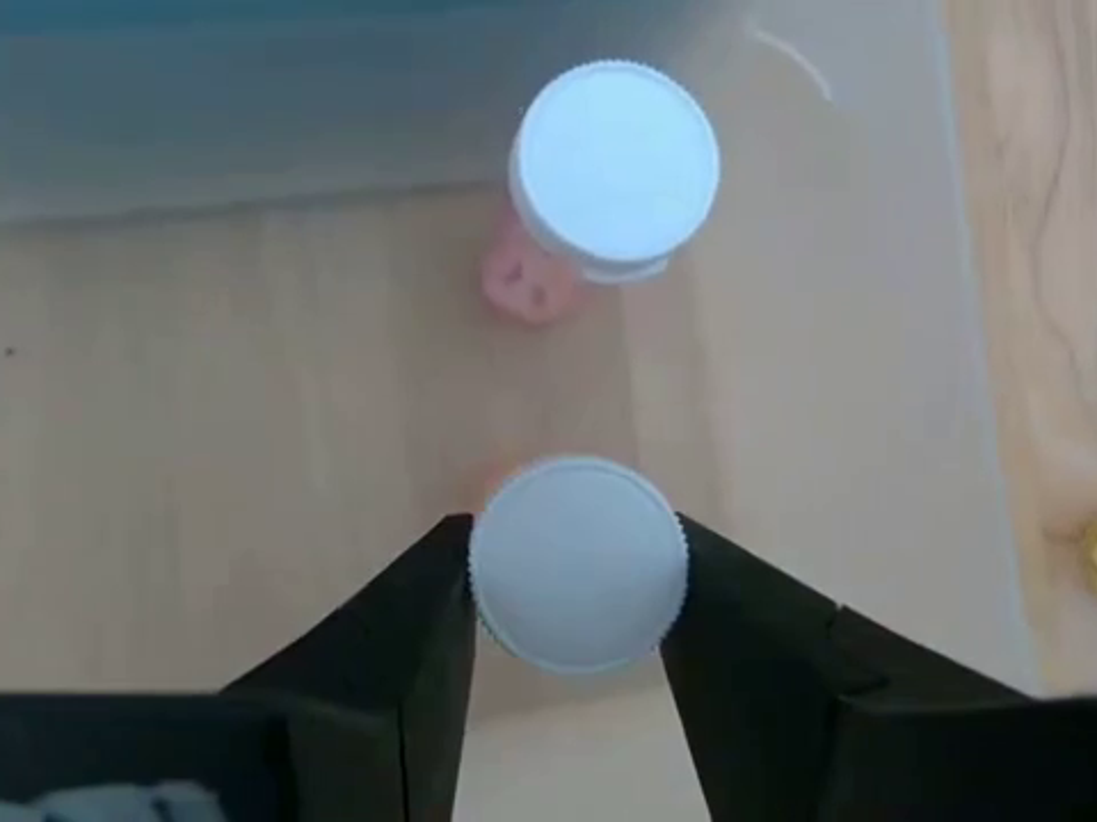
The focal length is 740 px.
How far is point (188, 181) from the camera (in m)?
0.15
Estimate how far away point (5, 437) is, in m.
0.14
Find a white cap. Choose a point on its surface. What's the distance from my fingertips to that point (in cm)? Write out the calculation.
Where the fingertips would meet: pixel (559, 539), depth ≈ 10.9 cm
White cap: pixel (579, 544), depth ≈ 8.6 cm
Ahead = object depth - fingertip depth = 8.6 - 10.9 = -2.3 cm
Right of the fingertips ≈ 0.0 cm
Down from the fingertips ≈ -0.3 cm
Straight-line distance = √(ahead² + right² + down²) = √((-2.3)² + 0.0² + (-0.3)²) = 2.3 cm
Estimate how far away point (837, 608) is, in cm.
7.4
